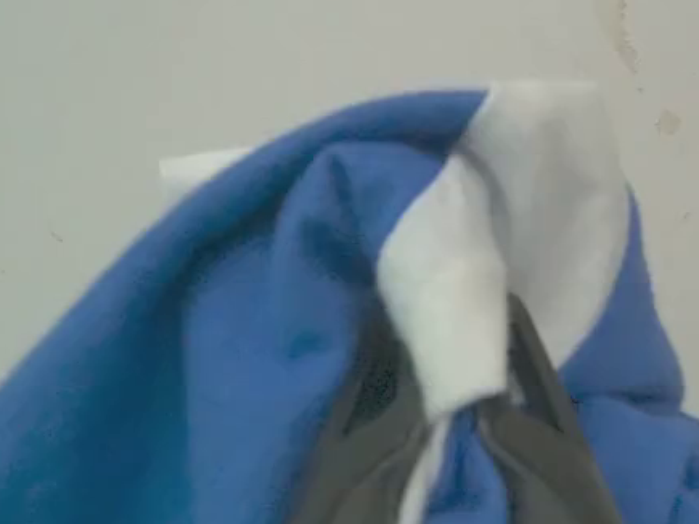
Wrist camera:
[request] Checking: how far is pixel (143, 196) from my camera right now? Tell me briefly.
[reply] Pixel (143, 196) has a depth from the camera of 18.1 inches.
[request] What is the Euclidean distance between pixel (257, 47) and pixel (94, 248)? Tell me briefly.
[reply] The distance of pixel (257, 47) from pixel (94, 248) is about 5.6 inches.
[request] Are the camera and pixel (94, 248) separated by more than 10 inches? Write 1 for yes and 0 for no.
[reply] 1
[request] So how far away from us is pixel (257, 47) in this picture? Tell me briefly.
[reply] The photo places pixel (257, 47) at a depth of 18.1 inches.
